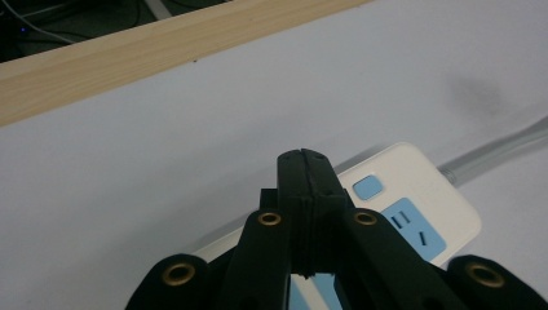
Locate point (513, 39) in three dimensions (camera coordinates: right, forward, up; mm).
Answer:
(269, 313, 130)

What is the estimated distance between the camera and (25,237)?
0.539 ft

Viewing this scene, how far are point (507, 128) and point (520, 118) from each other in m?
0.023

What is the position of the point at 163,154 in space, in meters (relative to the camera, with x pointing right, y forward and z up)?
(-0.079, 0.199, 0.001)

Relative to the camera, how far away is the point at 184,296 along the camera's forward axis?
5.1 cm

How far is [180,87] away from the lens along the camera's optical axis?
0.755 ft

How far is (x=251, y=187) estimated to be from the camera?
193 millimetres

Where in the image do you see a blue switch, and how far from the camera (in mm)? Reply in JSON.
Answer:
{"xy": [368, 187], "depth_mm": 167}

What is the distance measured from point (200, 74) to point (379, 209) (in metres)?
0.177

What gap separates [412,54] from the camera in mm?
281

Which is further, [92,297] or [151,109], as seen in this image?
[151,109]

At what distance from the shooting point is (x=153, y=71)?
25.9 centimetres

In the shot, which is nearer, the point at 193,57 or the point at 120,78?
the point at 120,78

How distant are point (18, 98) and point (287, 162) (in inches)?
9.95

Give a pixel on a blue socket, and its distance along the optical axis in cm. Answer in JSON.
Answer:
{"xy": [414, 227], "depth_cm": 15.7}

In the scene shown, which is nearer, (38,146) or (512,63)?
(38,146)

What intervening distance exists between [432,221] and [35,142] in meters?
0.263

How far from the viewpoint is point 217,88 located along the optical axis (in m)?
0.234

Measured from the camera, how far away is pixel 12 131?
19.6 centimetres
